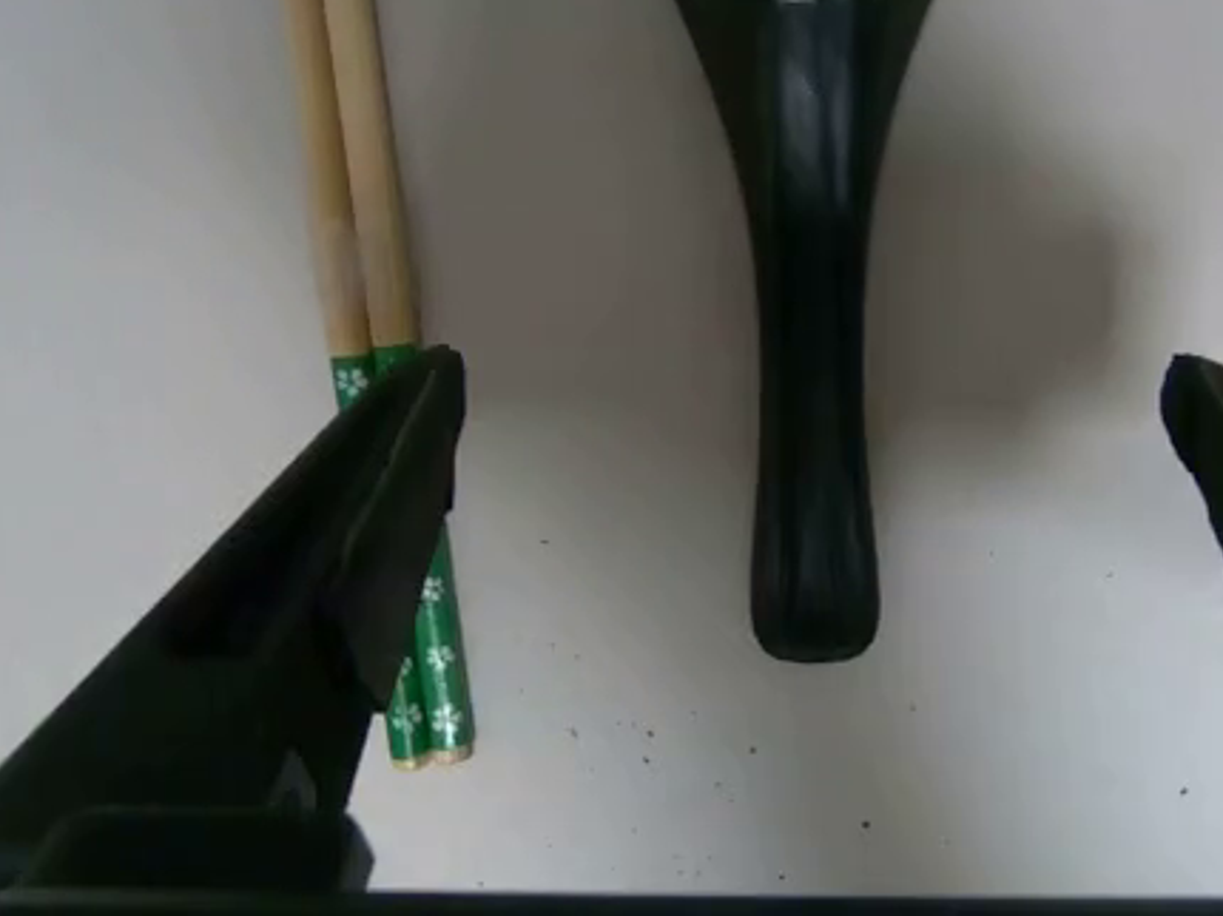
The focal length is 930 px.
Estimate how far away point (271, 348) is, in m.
0.17
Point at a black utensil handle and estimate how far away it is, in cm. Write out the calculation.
Pixel: (817, 544)
Edges: (760, 321), (860, 321)
Span in pixels = 860 − 760 = 100 px
Actual span ≈ 1.6 cm
Distance from the camera = focal length × actual span / span in pixels = 930 × 1.6 / 100 = 14.9 cm
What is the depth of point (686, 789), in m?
0.19
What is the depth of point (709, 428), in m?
0.18
